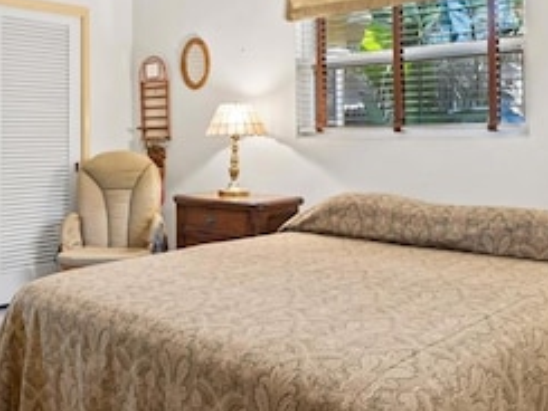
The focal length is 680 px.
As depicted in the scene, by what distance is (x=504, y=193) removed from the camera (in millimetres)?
3442

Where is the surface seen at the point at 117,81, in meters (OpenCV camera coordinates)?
(-1.20, -0.95, 4.98)

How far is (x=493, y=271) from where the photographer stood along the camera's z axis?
2681 millimetres

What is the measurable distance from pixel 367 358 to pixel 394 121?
2277 mm

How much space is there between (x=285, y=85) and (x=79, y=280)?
7.28 ft

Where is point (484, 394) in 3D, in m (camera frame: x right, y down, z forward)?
(0.49, 0.45, 1.76)

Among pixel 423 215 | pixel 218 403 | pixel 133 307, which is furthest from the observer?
pixel 423 215

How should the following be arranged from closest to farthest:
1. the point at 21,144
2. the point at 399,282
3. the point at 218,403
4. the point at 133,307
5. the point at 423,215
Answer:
1. the point at 218,403
2. the point at 133,307
3. the point at 399,282
4. the point at 423,215
5. the point at 21,144

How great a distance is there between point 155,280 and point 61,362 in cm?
42

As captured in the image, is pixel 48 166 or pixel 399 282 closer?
pixel 399 282

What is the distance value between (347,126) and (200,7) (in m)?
1.41

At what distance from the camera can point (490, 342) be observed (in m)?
1.90

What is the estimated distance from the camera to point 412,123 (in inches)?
147

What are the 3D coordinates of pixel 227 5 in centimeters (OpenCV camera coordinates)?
(-32, -134, 441)

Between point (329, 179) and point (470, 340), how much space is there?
221 centimetres

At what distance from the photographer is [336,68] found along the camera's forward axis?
4.02m

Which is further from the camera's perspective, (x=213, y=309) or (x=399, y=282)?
(x=399, y=282)

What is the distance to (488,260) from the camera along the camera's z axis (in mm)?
2917

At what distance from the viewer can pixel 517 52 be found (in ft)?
11.2

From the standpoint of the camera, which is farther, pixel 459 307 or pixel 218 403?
pixel 459 307

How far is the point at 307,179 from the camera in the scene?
4118 mm

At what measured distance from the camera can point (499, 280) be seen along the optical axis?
8.28 ft

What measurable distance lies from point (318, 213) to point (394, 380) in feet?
6.71
